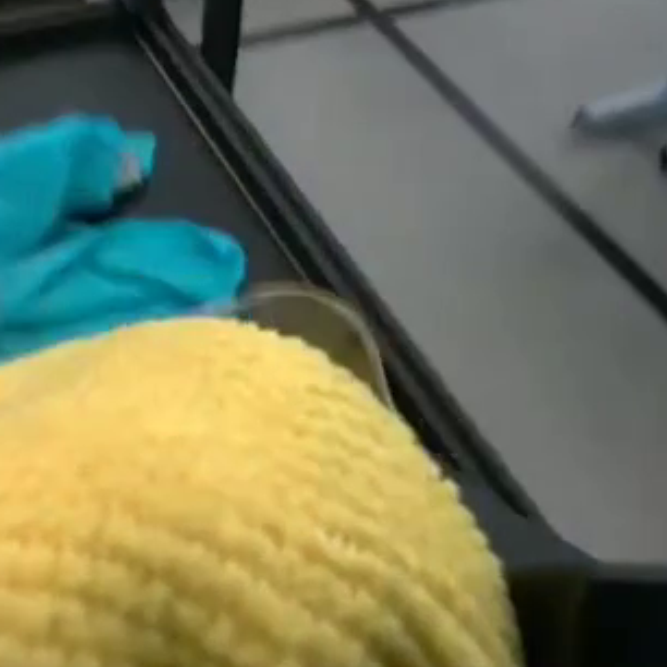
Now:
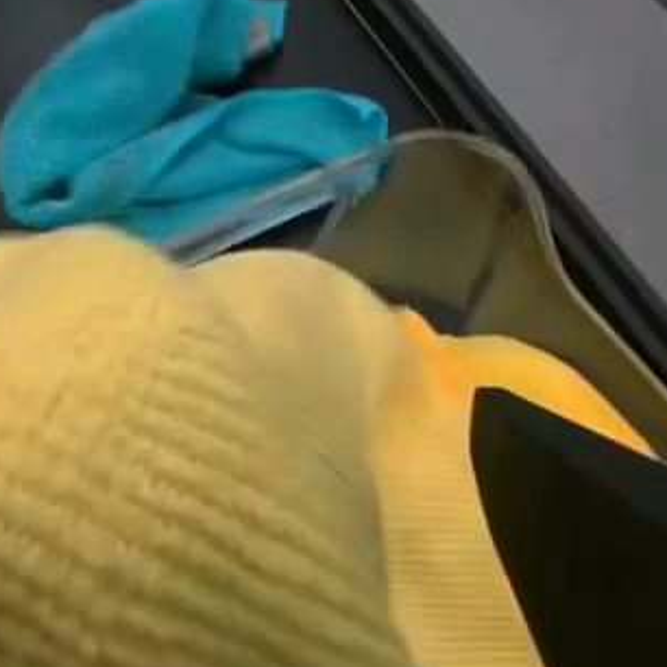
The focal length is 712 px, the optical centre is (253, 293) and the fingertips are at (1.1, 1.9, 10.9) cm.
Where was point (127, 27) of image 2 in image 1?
[4, 160]
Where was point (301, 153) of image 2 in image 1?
[165, 284]
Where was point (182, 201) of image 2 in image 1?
[47, 326]
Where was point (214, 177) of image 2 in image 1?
[82, 304]
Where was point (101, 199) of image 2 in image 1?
out of view
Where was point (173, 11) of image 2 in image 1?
[49, 149]
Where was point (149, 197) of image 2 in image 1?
[16, 321]
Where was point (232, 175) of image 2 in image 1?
[99, 303]
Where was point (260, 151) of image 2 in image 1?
[127, 281]
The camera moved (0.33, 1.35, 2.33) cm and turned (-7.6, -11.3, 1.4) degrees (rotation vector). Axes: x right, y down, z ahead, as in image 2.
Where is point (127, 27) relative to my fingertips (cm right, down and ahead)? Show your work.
Same point in image 1: (4, 160)
Lens distortion: small
Without the rotation = (4, 160) rotated by (7.6, 11.3, -1.4) degrees = (144, 72)
Parallax in y = 72 - 27 = 45 px
Pixels from centre = 72 - 293 = -221 px
Depth = (focal length * move down - pixels from centre * move ahead) / parallax = (712 * 1.35 - (-221) * 2.33) / 45 = (961.2 - (-514.93)) / 45 = 1476.13 / 45 = 32.8 cm
Right of the camera = (x - centre x) * depth / focal length = (127 - 253) * 32.8 / 712 = -5.8 cm
Down from the camera = (y - centre y) * depth / focal length = (27 - 293) * 32.8 / 712 = -12.3 cm
From the fingertips = (right, down, depth) - fingertips = (-5.8, -12.3, 32.8) - (1.1, 1.9, 10.9) = (-6.9, -14.2, 21.9) cm
Would closing now pinch that exact spot? no
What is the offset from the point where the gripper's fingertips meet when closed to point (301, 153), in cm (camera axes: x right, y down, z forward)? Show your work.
Same point in image 1: (165, 284)
Lens distortion: small
Without the rotation = (165, 284) rotated by (7.6, 11.3, -1.4) degrees = (305, 189)
Parallax in y = 189 - 153 = 36 px
Pixels from centre = 189 - 293 = -104 px
Depth = (focal length * move down - pixels from centre * move ahead) / parallax = (712 * 1.35 - (-104) * 2.33) / 36 = (961.2 - (-242.32)) / 36 = 1203.52 / 36 = 33.4 cm
Right of the camera = (x - centre x) * depth / focal length = (301 - 253) * 33.4 / 712 = 2.3 cm
Down from the camera = (y - centre y) * depth / focal length = (153 - 293) * 33.4 / 712 = -6.6 cm
From the fingertips = (right, down, depth) - fingertips = (2.3, -6.6, 33.4) - (1.1, 1.9, 10.9) = (1.2, -8.5, 22.5) cm
Would closing now pinch that exact spot? no
